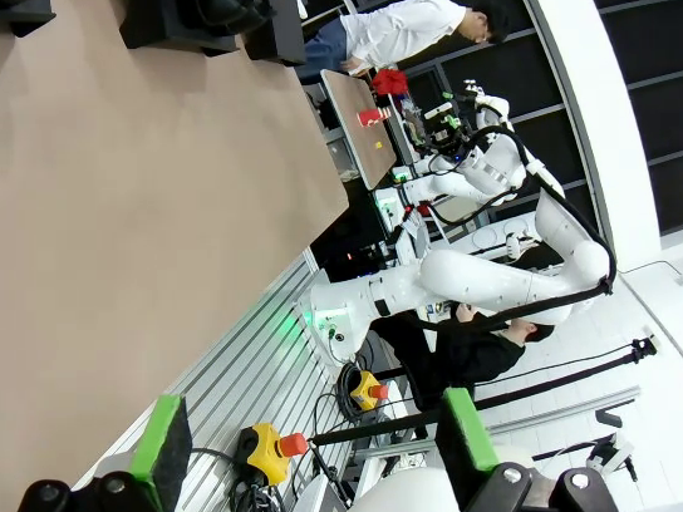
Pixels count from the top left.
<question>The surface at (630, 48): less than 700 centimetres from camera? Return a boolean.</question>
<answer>True</answer>
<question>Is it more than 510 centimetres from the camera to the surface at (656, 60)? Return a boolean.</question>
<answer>False</answer>
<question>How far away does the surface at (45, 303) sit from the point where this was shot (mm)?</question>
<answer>Around 315 millimetres.</answer>
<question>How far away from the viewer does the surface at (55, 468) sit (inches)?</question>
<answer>Around 10.6 inches.</answer>
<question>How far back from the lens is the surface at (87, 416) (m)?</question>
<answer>Around 0.317 metres.</answer>
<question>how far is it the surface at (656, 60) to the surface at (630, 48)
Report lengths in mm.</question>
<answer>Around 275 millimetres.</answer>
